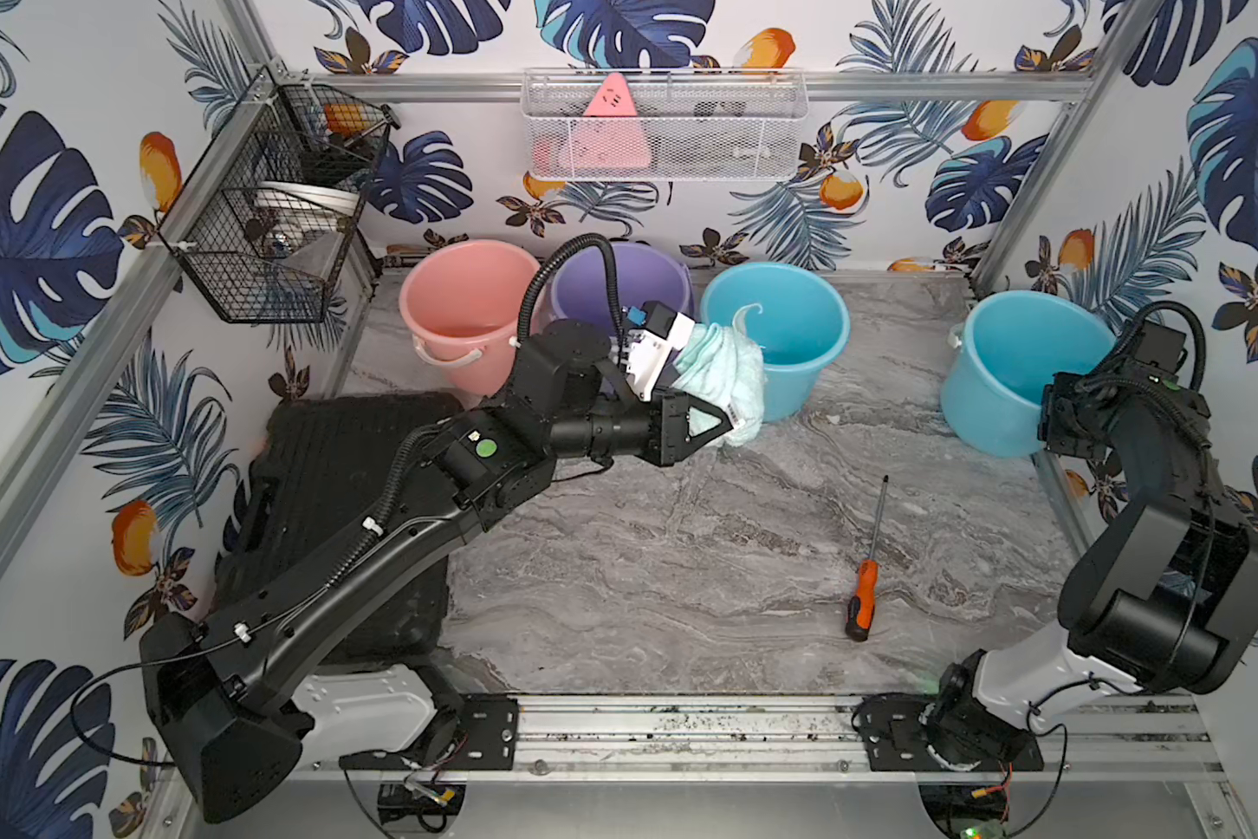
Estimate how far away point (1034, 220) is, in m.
1.121
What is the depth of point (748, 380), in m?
0.638
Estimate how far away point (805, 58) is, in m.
0.938
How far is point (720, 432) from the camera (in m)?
0.633
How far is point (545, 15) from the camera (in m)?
0.883
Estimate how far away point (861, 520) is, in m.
0.934
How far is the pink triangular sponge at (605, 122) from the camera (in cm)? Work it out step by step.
Endpoints: (605, 74), (605, 171)
Physical size ≈ 13.3 cm
Size in the image = 171 - 74 = 97 px
Focal length ≈ 650 px
Distance from the camera = focal length · physical size / size in the image = 650 · 13.3 / 97 = 89.1 cm
